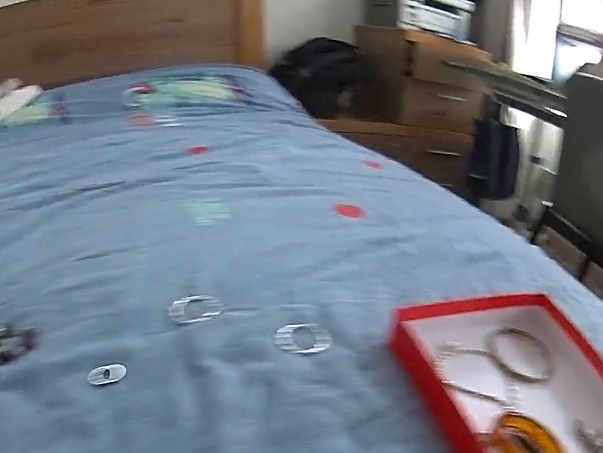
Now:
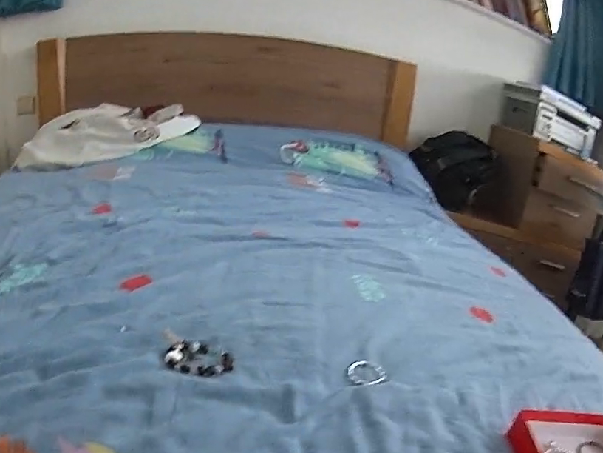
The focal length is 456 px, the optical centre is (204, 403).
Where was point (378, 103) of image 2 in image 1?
[227, 27]
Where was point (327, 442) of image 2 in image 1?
[142, 408]
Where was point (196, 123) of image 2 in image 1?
[37, 92]
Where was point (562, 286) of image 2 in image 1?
[458, 171]
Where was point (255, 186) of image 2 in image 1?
[94, 138]
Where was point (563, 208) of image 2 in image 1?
[445, 94]
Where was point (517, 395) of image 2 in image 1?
[398, 293]
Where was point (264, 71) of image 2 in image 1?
[100, 22]
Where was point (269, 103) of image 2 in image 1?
[111, 53]
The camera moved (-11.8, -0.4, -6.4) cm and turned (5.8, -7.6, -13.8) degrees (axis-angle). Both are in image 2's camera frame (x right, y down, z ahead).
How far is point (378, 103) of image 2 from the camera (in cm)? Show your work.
Match in image 1: (227, 27)
Lens distortion: too large to triangulate
Estimated depth ≈ 148.5 cm
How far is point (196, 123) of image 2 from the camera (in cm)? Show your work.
Match in image 1: (37, 92)
Lens distortion: too large to triangulate
Estimated depth ≈ 136.5 cm
